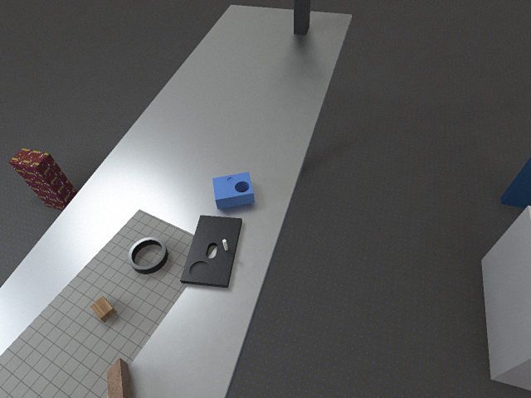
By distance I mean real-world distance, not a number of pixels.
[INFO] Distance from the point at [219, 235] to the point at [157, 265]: 17 centimetres
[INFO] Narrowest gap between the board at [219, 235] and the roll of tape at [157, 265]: 5 centimetres
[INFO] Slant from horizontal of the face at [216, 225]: 0 deg
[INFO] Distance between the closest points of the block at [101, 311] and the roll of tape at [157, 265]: 9 centimetres
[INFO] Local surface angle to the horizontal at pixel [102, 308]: 0 deg
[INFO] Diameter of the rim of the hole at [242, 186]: 4 centimetres
